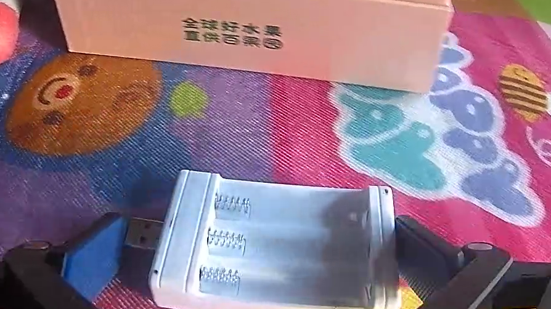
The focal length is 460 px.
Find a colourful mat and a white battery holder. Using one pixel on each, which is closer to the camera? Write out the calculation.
Colourful mat: at (529, 127), depth: about 20.2 cm
White battery holder: at (275, 253), depth: about 12.4 cm
Depths: 12.4 < 20.2
Closer: white battery holder
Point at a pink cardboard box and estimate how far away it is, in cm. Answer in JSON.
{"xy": [251, 22], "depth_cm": 20.9}
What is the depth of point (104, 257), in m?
0.113
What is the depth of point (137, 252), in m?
0.135
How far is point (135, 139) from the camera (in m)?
0.196
